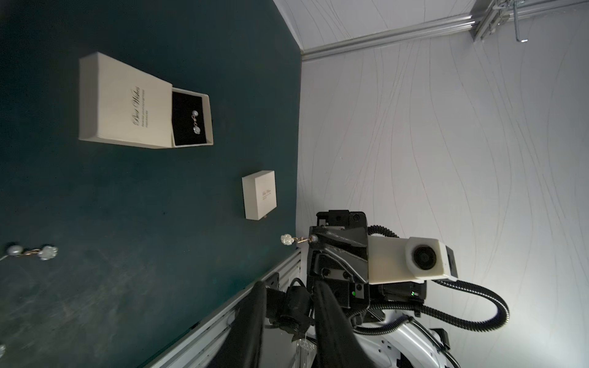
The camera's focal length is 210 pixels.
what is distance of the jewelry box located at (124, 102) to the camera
21.6 cm
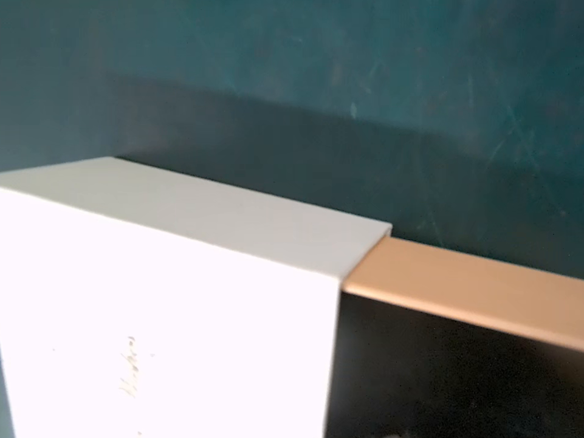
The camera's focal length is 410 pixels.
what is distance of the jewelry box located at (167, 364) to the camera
10.6 cm
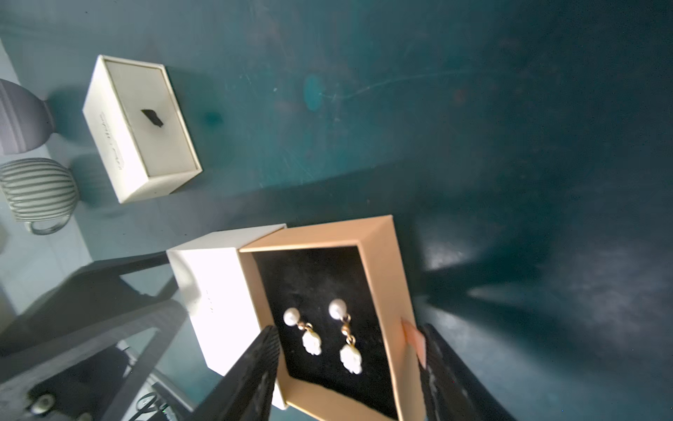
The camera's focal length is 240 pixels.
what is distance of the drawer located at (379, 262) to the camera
9.3 cm
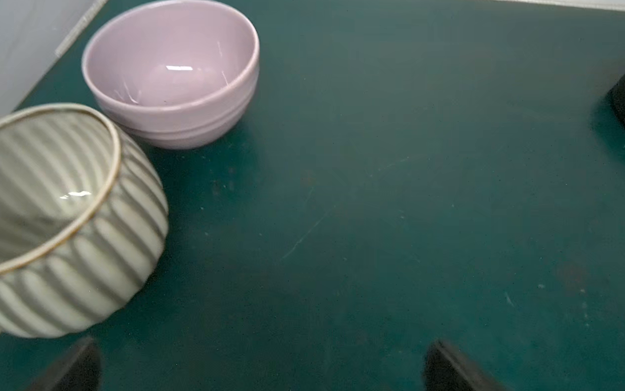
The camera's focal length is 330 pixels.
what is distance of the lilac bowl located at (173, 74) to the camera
24.8 cm
